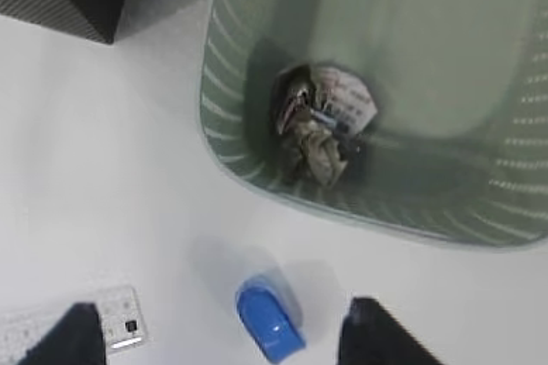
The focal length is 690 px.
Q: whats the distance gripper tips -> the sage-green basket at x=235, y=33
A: 8.3 inches
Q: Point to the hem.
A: not in the image
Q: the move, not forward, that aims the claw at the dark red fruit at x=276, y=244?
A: not found
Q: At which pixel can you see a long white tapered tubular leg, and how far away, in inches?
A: not visible
